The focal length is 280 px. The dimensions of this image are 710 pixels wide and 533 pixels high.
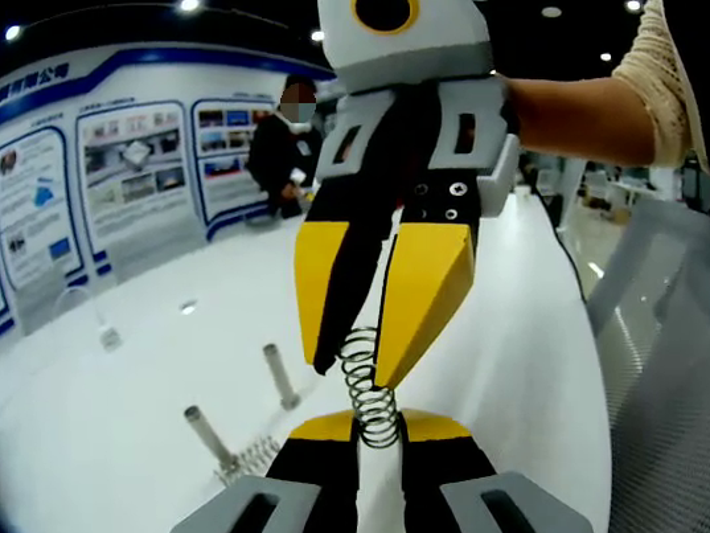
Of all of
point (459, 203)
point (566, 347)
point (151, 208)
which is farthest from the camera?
point (151, 208)

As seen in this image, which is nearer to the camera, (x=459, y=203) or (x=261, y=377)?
(x=459, y=203)

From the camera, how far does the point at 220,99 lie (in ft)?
6.309

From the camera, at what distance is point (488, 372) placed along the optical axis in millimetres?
209

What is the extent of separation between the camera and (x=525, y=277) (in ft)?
1.223

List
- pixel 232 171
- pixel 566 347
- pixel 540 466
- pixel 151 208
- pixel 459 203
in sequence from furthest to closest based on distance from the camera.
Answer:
pixel 232 171, pixel 151 208, pixel 566 347, pixel 540 466, pixel 459 203

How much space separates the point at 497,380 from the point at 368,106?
0.218m

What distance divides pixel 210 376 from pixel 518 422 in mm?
286

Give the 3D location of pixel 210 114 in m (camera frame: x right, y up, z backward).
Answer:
(-1.229, 1.289, -1.890)

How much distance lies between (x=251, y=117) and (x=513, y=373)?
274.8cm

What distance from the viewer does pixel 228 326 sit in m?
0.354

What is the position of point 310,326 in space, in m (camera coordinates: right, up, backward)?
(-0.014, -0.018, -0.083)

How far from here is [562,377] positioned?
6.91 inches

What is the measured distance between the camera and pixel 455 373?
0.216 m

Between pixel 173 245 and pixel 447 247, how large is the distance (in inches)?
46.35

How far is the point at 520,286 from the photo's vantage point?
0.349 meters

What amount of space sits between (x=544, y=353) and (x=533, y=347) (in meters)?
0.014

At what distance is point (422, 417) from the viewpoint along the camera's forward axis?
9.0 centimetres

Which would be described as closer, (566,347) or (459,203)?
(459,203)

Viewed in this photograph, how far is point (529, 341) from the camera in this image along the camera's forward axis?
0.232m

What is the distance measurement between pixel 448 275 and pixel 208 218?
2.362m

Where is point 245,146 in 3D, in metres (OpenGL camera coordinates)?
(-1.001, 1.091, -2.238)

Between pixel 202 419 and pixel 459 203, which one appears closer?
pixel 459 203
